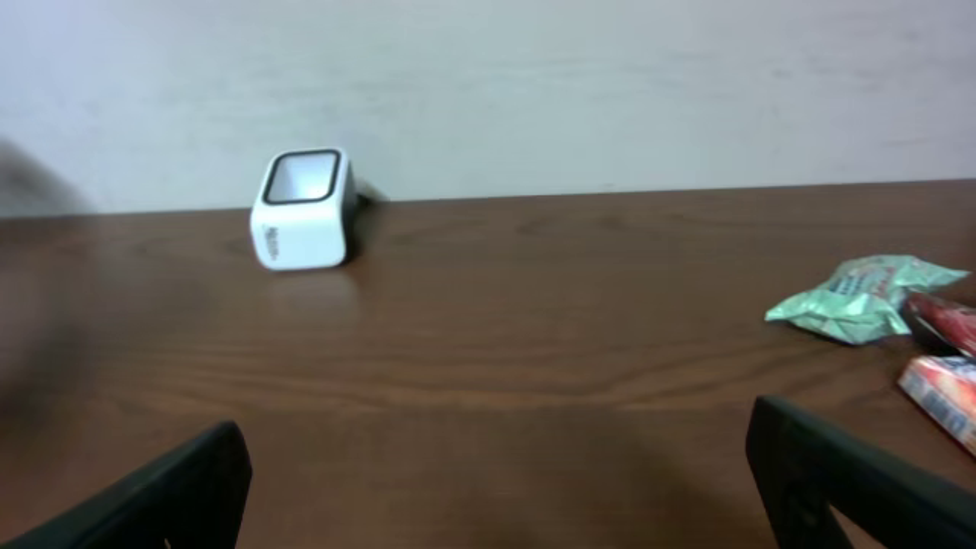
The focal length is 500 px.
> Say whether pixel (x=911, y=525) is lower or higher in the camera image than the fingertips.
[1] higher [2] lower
2
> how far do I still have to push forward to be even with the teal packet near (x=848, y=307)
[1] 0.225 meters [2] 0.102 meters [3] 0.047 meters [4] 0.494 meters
1
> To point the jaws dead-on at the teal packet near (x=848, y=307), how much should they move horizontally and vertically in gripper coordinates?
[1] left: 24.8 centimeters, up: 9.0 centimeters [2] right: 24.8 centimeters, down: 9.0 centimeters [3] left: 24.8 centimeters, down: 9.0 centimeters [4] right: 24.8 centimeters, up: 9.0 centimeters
2
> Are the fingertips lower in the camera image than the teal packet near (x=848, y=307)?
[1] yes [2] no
1
